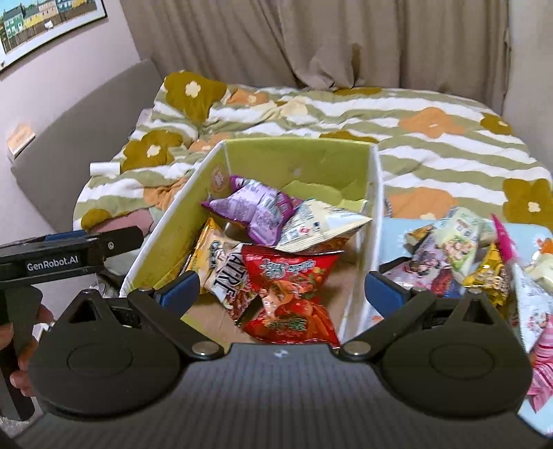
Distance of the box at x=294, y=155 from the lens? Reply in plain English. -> The depth of the box at x=294, y=155 is 39.3 cm.
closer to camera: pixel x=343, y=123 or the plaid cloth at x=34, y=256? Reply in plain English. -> I can't see the plaid cloth here.
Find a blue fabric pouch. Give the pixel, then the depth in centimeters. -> I can't tell, because I don't see any blue fabric pouch.
